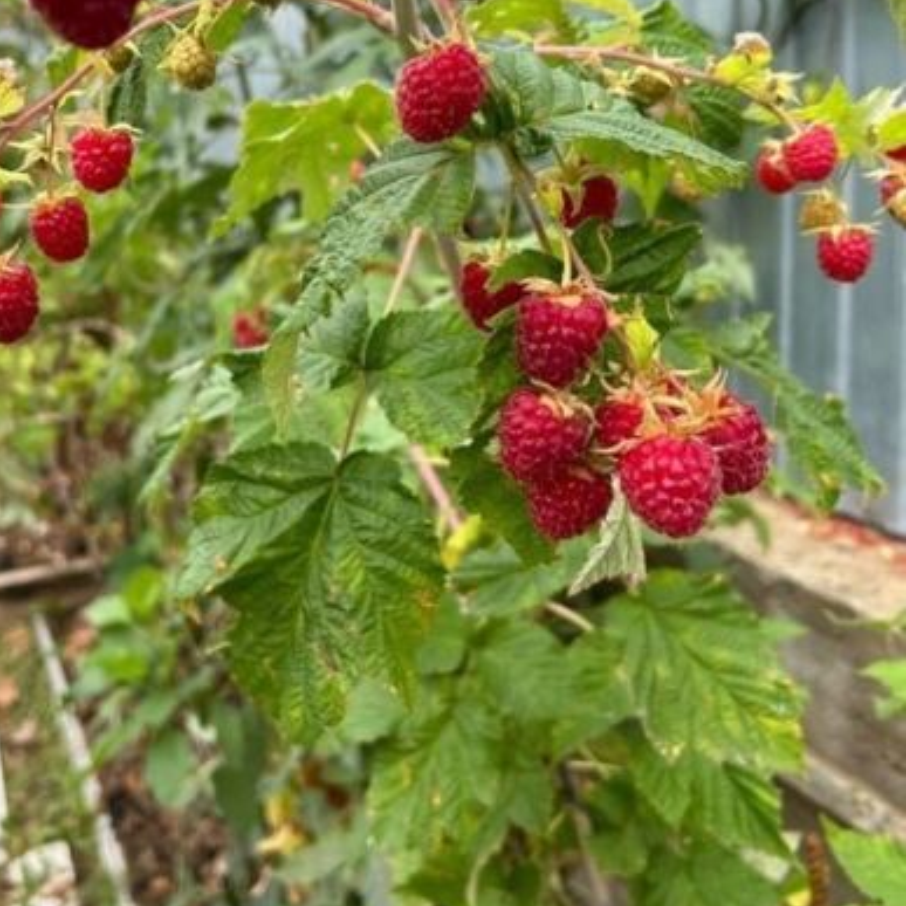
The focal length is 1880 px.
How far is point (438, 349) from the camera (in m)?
0.453
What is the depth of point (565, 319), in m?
0.372
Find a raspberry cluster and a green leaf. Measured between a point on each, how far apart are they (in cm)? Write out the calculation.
Raspberry cluster: pixel (609, 422), depth ~ 37.7 cm
Green leaf: pixel (314, 574), depth ~ 44.1 cm
Gap in the image plane ~ 7.2 cm
Depth gap = 44.1 - 37.7 = 6.4 cm
Distance = sqrt(gap in the image plane**2 + depth gap**2) = sqrt(7.2**2 + 6.4**2) = 9.6 cm
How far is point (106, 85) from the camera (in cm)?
45.3
